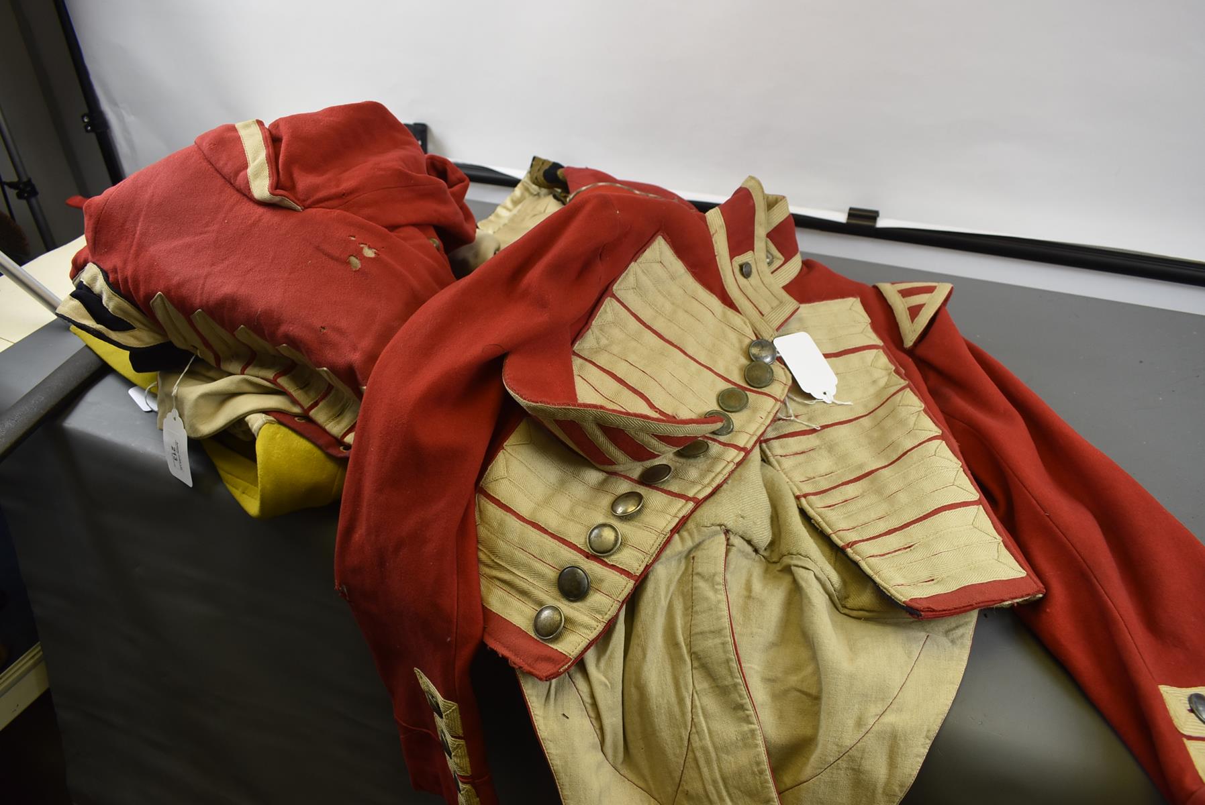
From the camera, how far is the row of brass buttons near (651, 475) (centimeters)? Maybe 71.7 centimeters.
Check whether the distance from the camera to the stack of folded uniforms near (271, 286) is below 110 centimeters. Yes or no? Yes
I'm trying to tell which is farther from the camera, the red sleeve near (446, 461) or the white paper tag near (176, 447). The white paper tag is the farther one.
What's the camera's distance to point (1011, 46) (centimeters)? Approximately 110.0 centimeters.
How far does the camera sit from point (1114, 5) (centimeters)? Roughly 103.4 centimeters from the viewpoint.
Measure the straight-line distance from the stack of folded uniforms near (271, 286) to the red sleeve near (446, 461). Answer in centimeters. Close to 22.9 centimeters.
